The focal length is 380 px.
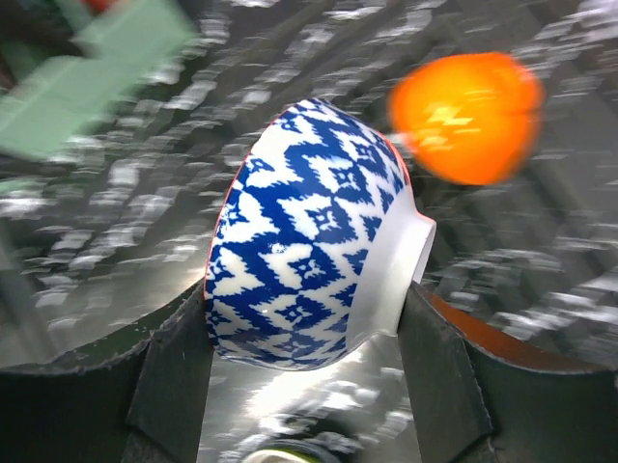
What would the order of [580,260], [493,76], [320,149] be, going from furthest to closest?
[580,260], [493,76], [320,149]

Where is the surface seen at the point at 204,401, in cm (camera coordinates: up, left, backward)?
(-5.0, 3.3, -11.3)

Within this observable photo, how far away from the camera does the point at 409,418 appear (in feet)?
1.226

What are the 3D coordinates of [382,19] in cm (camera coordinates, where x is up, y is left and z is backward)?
(24.2, -7.9, -42.1)

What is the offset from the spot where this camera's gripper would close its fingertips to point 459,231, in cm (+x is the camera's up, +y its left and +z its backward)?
(2.3, -15.0, -23.4)

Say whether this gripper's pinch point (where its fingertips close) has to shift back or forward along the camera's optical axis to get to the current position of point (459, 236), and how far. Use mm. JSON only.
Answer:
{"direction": "forward", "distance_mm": 233}

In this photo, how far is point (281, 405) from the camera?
40.0 centimetres

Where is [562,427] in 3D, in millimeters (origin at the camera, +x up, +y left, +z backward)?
(-27, -35, -52)

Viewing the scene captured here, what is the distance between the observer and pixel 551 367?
0.061 m

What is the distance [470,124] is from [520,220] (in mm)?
140

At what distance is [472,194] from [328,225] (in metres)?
0.318

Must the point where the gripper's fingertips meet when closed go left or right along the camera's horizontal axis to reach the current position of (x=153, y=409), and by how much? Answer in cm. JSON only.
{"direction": "left", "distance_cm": 3.2}

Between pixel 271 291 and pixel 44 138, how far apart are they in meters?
0.497

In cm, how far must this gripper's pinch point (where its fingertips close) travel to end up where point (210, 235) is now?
30.9

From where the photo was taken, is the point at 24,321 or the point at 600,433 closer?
the point at 600,433

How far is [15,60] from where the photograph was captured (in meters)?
0.410

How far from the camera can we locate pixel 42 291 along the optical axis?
472 millimetres

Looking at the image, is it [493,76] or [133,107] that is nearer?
[493,76]

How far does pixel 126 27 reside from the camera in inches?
15.96

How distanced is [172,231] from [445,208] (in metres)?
0.308

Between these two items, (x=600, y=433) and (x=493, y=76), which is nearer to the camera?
(x=600, y=433)

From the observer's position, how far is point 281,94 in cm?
43.5

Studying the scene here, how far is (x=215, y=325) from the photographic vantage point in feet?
0.392

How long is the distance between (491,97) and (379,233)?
22.5 cm

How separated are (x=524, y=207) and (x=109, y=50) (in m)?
0.474

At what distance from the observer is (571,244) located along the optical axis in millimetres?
361

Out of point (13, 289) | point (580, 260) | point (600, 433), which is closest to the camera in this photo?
point (600, 433)
